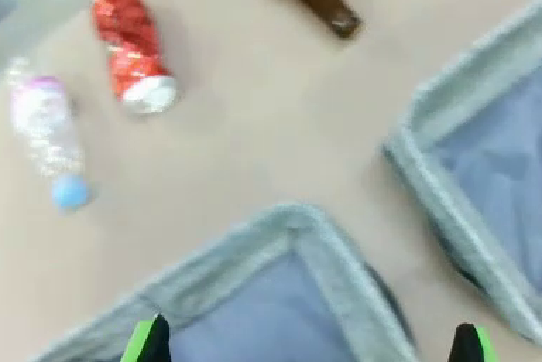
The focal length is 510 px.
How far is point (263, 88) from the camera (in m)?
0.459
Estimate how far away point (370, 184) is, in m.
0.429
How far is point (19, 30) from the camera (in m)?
1.650
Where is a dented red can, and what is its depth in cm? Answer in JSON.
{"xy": [134, 48], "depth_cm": 44.2}
